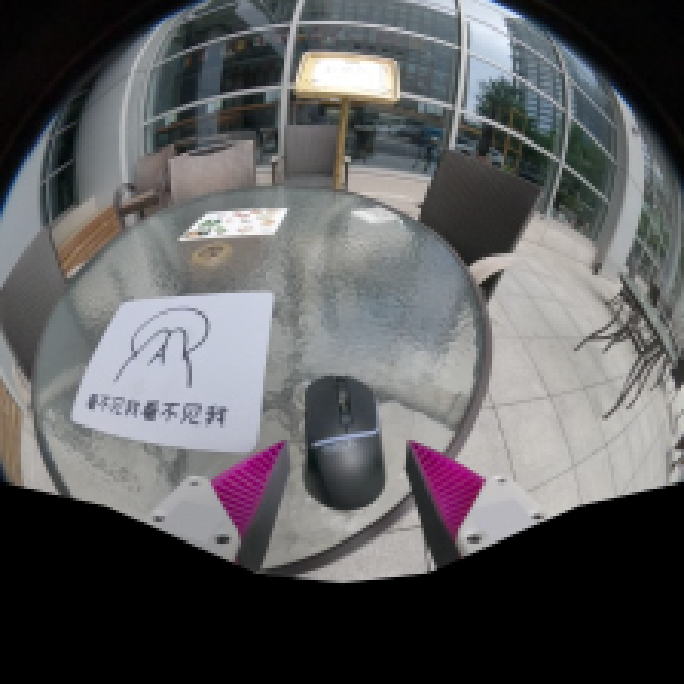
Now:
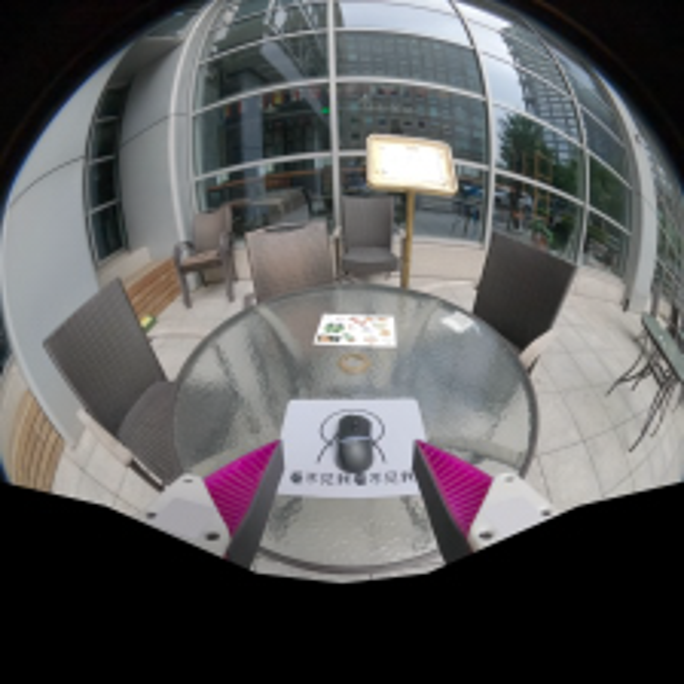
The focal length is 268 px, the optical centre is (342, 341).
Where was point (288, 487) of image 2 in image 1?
[83, 415]
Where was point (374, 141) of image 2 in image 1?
[309, 58]
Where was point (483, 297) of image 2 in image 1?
[429, 213]
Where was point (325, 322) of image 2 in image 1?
[203, 219]
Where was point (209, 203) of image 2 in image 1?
[155, 145]
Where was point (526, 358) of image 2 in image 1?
[475, 272]
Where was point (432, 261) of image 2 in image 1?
[382, 193]
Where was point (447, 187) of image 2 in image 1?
[388, 95]
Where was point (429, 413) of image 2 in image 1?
[288, 313]
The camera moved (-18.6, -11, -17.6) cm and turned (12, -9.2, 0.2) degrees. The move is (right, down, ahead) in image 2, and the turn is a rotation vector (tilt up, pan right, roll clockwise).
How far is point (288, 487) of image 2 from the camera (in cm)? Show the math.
Match in image 1: (83, 415)
Lens distortion: too large to triangulate
Estimated depth: about 38.5 cm
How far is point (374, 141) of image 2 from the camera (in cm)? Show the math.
Match in image 1: (309, 58)
Lens distortion: too large to triangulate
Estimated depth: about 103.5 cm
